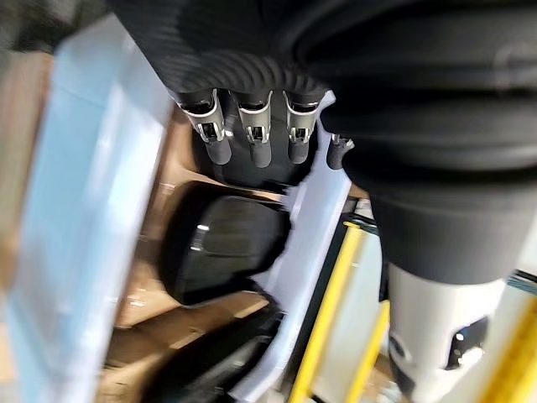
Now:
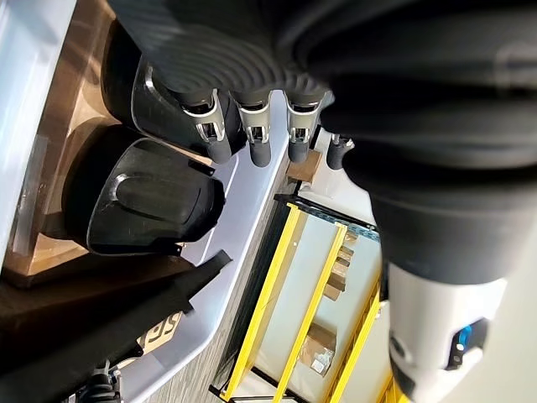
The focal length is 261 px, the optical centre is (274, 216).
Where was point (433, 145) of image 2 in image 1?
on the gripper
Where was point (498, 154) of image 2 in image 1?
on the gripper
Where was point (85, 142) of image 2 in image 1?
[177, 197]
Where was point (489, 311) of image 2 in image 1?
on the gripper
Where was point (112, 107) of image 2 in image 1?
[201, 164]
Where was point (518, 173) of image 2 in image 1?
on the gripper
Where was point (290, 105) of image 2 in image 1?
on the gripper
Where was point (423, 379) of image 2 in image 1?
on the gripper
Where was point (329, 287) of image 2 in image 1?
hidden
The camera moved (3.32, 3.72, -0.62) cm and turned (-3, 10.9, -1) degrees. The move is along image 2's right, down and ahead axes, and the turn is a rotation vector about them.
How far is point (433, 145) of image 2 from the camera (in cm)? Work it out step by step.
Same point in image 1: it moves with the camera, so can't triangulate
Depth by eye ≈ 4.8 cm
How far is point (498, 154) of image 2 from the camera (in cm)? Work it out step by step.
Same point in image 1: it moves with the camera, so can't triangulate
Depth by eye ≈ 4.5 cm
